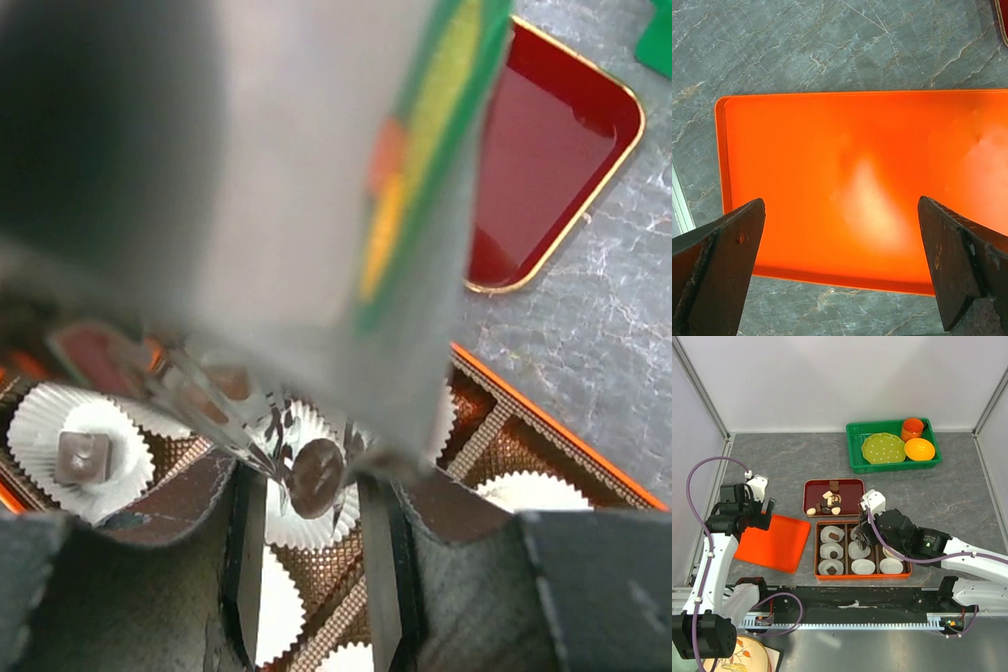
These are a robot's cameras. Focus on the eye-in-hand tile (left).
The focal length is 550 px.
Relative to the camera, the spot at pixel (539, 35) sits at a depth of 349 mm.
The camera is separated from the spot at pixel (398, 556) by 74 mm.
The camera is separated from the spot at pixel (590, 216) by 344 mm.
